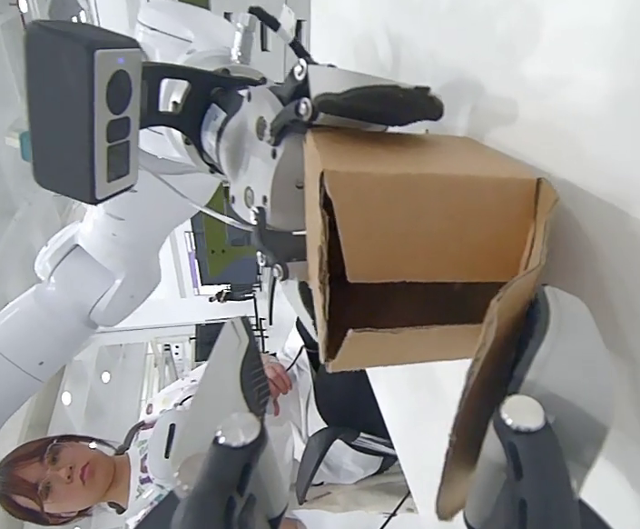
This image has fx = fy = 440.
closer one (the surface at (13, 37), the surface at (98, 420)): the surface at (98, 420)
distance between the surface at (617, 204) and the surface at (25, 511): 1.07 meters
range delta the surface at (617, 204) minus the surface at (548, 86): -0.03 meters
